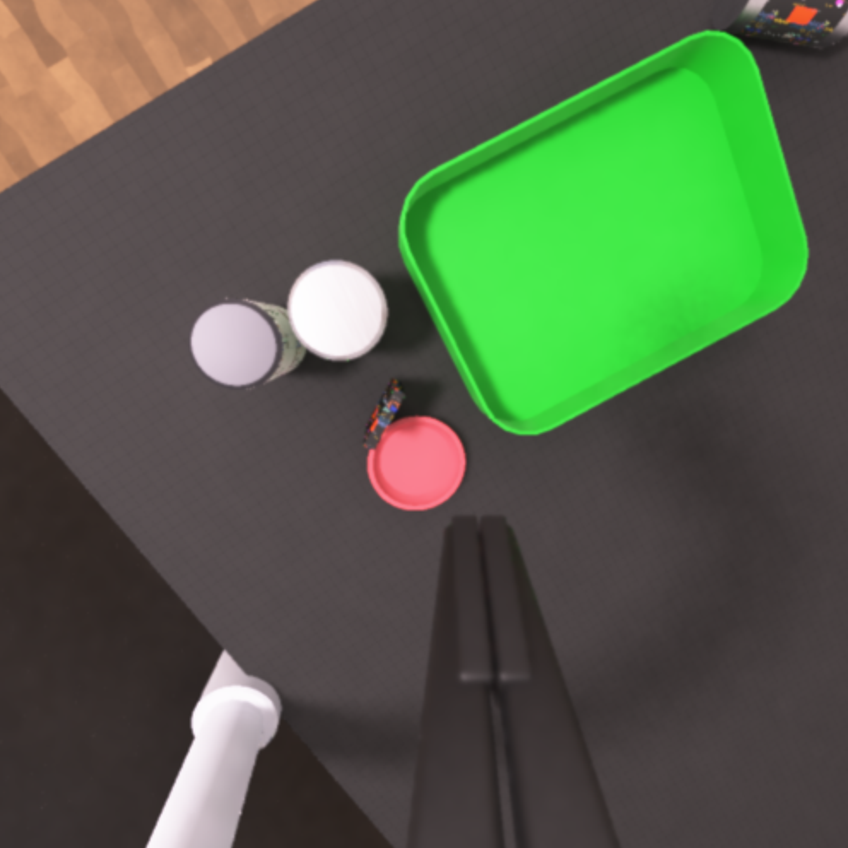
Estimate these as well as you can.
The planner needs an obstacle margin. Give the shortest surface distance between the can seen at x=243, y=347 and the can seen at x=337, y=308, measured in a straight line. 7 mm
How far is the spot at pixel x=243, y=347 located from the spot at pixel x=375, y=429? 121 mm
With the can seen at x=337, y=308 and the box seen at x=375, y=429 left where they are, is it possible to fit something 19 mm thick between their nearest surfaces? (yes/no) yes
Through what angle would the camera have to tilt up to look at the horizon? 77°
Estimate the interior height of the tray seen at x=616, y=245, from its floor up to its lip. 51 mm
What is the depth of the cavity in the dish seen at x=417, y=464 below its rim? 12 mm
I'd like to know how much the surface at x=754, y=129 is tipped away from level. 90°
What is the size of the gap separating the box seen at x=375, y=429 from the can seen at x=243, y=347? 85 mm
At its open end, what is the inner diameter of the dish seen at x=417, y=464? 91 mm
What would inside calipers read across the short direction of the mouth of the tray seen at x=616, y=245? 247 mm
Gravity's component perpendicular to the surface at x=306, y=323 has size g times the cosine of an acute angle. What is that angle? 2°
